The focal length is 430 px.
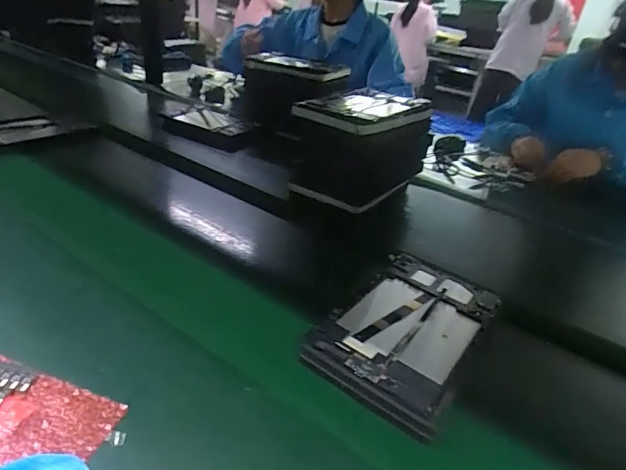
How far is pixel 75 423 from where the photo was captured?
0.36m

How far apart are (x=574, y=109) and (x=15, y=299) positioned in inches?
48.66

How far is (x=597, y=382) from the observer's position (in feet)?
1.63

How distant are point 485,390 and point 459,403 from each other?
0.142 feet

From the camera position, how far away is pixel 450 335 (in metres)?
0.48

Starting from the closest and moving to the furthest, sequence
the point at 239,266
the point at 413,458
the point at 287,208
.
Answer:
the point at 413,458 < the point at 239,266 < the point at 287,208

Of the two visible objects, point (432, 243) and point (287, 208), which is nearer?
point (287, 208)

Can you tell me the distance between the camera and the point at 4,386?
38.8cm

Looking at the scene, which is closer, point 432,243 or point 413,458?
point 413,458

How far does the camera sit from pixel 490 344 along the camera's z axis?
1.615 ft

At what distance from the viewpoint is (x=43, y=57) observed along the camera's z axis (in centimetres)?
172.2

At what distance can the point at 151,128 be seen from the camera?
108.0 centimetres

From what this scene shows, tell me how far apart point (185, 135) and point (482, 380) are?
84.7cm

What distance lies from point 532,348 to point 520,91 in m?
0.93

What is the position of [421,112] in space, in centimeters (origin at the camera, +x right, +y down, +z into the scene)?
(19.4, -21.9, 77.2)

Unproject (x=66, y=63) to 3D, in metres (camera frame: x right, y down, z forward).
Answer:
(-0.920, -0.638, 1.610)

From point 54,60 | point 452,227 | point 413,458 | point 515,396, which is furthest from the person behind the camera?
point 54,60

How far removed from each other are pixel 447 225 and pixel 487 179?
5.70 inches

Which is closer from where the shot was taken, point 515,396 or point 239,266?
point 515,396

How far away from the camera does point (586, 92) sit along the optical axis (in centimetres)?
105.7

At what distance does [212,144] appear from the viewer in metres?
0.99

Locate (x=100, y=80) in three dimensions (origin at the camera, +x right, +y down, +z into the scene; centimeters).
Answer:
(-71.3, -52.0, 145.1)

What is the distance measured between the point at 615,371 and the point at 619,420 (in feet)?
0.19
